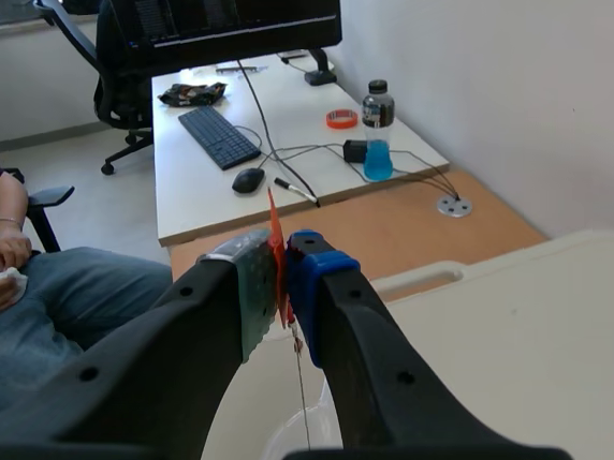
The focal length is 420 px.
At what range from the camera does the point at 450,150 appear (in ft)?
3.385

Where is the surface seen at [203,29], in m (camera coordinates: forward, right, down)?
(1.164, -0.284, -0.551)

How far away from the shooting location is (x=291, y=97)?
1403mm

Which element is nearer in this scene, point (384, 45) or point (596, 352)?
point (596, 352)

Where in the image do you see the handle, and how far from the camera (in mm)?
[275,245], 123 mm

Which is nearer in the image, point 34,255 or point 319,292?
point 319,292

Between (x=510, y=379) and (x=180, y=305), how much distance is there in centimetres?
35.3

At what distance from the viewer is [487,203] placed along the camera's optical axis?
88.7 cm

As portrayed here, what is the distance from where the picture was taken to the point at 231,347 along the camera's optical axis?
0.101 meters

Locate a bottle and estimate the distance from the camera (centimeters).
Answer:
(376, 131), 91.7 centimeters

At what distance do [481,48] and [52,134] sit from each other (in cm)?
300.8

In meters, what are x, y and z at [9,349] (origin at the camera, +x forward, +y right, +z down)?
(0.847, -0.593, 0.238)

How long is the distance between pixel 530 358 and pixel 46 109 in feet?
10.798

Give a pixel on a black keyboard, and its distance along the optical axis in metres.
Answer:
[219,137], 1.193 metres

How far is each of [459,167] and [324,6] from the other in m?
0.608

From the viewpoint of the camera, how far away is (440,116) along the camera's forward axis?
3.374ft

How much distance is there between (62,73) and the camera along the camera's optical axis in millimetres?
2765

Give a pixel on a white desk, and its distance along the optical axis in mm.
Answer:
[189,183], 1046 mm

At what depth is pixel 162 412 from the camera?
0.075m

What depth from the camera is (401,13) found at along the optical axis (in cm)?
106.8

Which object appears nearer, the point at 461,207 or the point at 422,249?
the point at 422,249
